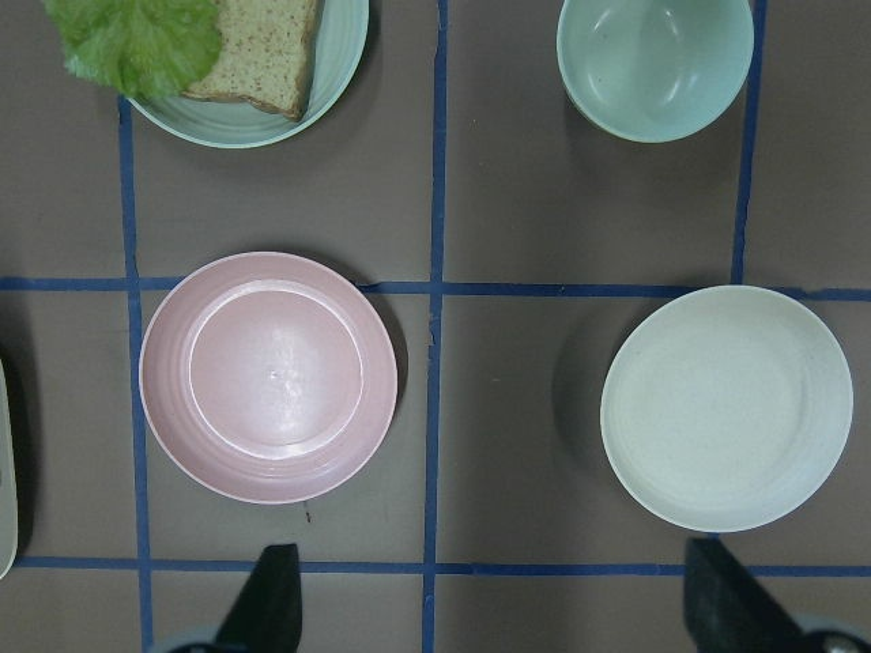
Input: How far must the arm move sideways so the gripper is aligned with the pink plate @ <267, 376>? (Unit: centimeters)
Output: left by 15.5 cm
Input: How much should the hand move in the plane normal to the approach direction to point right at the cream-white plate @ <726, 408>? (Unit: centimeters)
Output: right by 22.0 cm / down by 4.8 cm
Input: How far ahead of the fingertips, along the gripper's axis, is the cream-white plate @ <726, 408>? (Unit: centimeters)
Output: about 35.5 cm
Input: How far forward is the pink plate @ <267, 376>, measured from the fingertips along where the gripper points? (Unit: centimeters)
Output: about 35.2 cm
